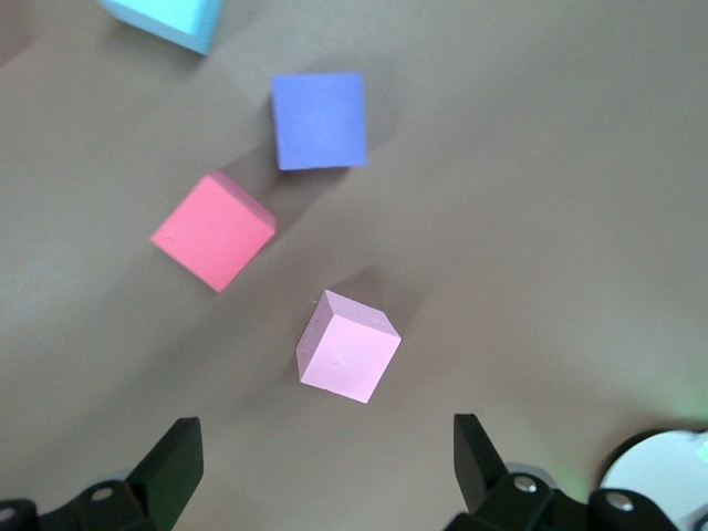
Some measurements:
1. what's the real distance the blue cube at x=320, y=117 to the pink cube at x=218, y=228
approx 0.101 metres
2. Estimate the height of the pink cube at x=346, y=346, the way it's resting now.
I'd say 0.058 metres.
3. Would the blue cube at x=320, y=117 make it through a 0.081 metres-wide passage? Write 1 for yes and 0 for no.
1
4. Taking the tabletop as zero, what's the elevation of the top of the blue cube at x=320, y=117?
It reaches 0.059 metres.
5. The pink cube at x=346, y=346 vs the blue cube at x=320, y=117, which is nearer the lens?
That's the blue cube.
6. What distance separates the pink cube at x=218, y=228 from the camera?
Its depth is about 0.293 metres.
